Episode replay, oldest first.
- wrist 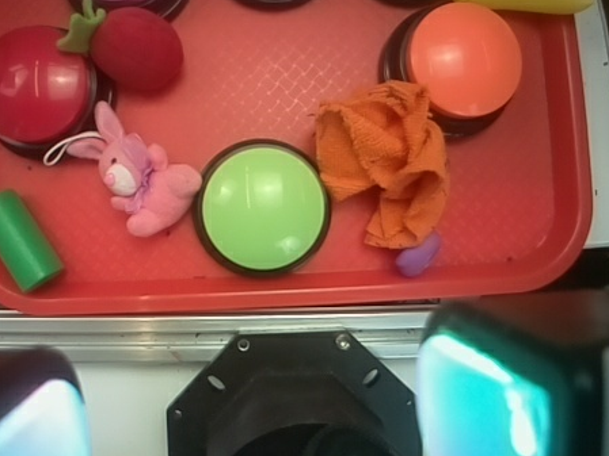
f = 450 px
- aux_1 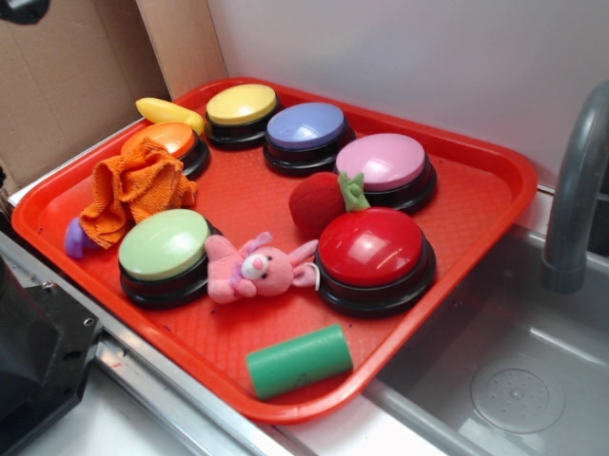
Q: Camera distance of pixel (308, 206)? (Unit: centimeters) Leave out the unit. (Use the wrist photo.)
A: 26.1
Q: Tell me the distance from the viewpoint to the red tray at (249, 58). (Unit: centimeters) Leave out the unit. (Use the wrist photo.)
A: 28.6
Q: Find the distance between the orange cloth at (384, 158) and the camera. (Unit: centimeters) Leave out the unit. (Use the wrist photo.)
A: 25.3
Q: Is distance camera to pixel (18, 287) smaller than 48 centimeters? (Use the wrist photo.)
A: Yes.
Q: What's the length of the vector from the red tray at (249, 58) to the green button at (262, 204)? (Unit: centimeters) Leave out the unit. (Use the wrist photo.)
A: 10.2
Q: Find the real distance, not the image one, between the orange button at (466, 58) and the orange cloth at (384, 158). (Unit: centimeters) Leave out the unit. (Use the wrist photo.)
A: 8.2
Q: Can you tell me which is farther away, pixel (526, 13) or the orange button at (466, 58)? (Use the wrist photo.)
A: pixel (526, 13)
